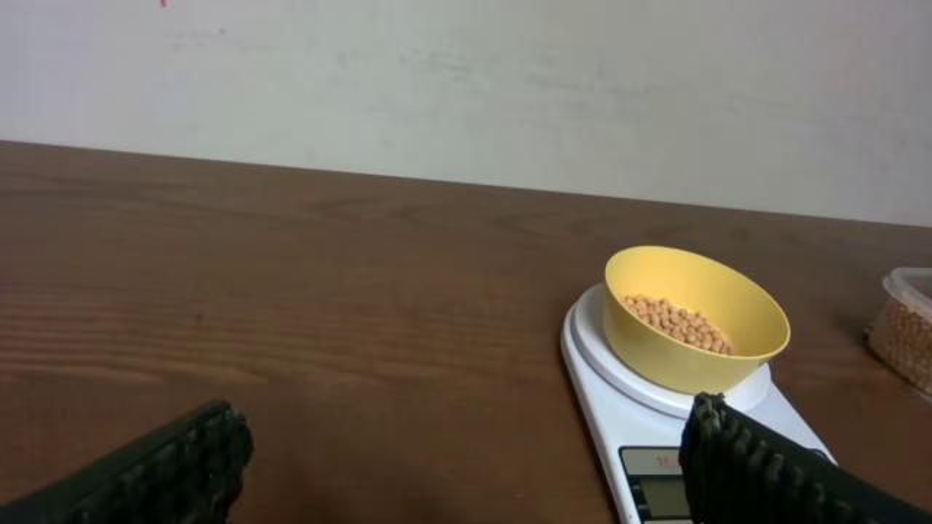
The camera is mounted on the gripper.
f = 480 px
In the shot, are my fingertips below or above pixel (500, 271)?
below
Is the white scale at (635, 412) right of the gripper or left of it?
right
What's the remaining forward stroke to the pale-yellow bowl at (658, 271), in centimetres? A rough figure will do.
25 centimetres
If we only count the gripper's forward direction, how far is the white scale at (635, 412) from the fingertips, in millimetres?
154 millimetres
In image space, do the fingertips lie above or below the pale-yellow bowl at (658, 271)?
below
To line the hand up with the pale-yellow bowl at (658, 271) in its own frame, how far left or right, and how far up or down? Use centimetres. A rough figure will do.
right 15 centimetres, down 9 centimetres
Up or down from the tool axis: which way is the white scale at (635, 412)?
down
